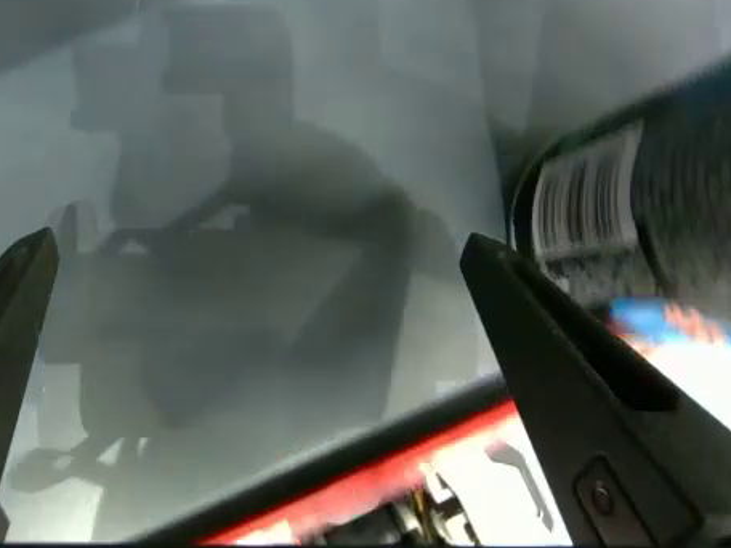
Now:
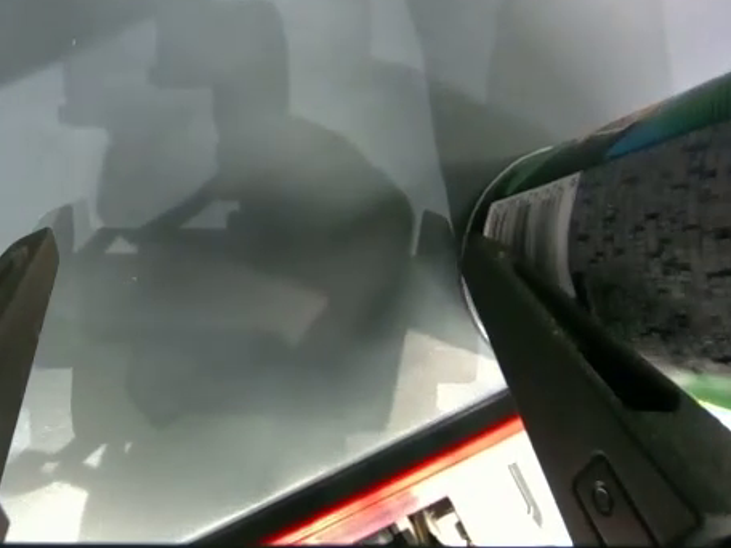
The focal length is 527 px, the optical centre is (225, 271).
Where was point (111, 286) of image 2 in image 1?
[121, 285]
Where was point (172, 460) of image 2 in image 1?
[181, 457]
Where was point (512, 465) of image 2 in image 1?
hidden
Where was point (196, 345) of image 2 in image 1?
[204, 343]
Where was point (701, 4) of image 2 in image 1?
out of view
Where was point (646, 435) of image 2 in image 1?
on the gripper
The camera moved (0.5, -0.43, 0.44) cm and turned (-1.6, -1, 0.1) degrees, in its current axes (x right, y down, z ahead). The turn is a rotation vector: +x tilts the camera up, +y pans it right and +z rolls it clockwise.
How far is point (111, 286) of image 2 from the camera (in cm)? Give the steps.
Match in image 1: (121, 285)
Lens distortion: small
With the camera's turn undone = (121, 285) rotated by (1.6, 1, -0.1) degrees = (131, 270)
Shift in x = 131 - 111 = 20 px
Pixels from centre = 131 - 225 = -94 px
Depth = (focal length · move right - pixels from centre · move ahead) / shift = (527 · 0.5 - (-94) · 0.44) / 20 = (263.5 - (-41.36)) / 20 = 304.86 / 20 = 15.2 cm
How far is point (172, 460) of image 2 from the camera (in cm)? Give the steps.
Match in image 1: (181, 457)
Lens distortion: small
With the camera's turn undone = (181, 457) rotated by (1.6, 1, -0.1) degrees = (191, 440)
Shift in y = 440 - 460 = -20 px
Pixels from centre = 440 - 271 = 169 px
Depth = (focal length · move down - pixels from centre · move ahead) / shift = (527 · (-0.43) - 169 · 0.44) / (-20) = (-226.61 - 74.36) / (-20) = -300.97 / (-20) = 15.0 cm
